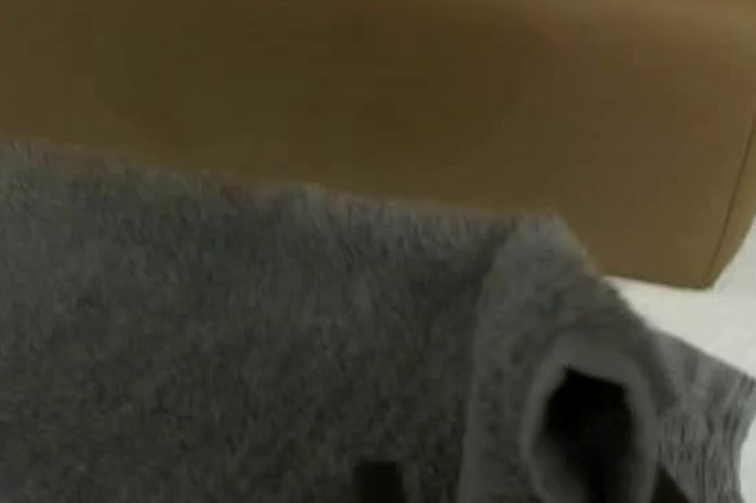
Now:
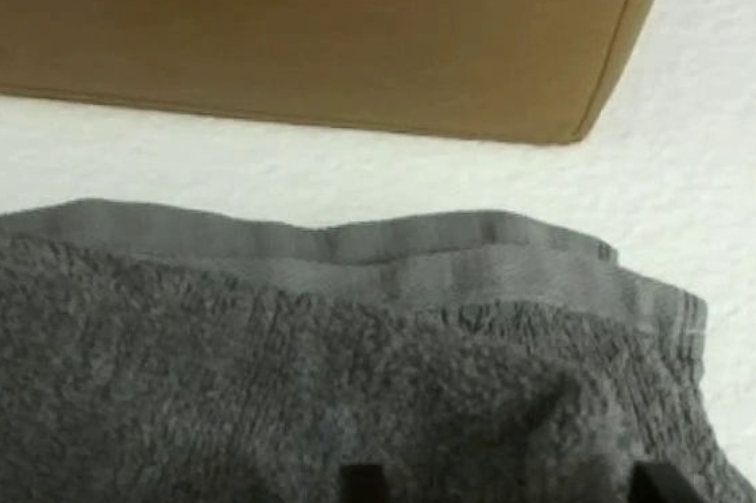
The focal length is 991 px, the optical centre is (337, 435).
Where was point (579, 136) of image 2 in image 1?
[707, 285]
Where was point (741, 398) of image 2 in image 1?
out of view
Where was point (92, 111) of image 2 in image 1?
hidden
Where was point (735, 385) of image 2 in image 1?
out of view
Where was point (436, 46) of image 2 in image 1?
[583, 188]
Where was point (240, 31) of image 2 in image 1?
[430, 166]
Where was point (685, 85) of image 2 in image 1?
out of view
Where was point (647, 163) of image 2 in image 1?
out of view
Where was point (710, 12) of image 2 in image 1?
out of view
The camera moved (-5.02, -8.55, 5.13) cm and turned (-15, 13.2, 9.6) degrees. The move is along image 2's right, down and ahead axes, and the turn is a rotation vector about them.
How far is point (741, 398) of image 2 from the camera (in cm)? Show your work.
Match in image 1: out of view, so can't triangulate
Estimated depth ≈ 32.6 cm
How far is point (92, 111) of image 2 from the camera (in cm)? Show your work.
Match in image 1: hidden, so can't triangulate
Estimated depth ≈ 36.7 cm
